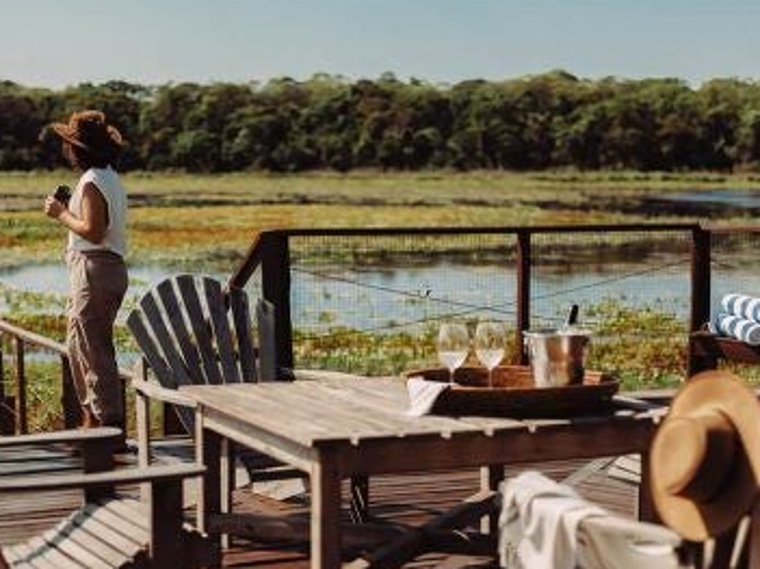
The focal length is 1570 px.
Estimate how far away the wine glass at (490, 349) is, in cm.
364.3
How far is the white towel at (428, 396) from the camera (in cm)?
355.3
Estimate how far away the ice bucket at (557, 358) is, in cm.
357.6
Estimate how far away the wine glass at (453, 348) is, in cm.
366.0
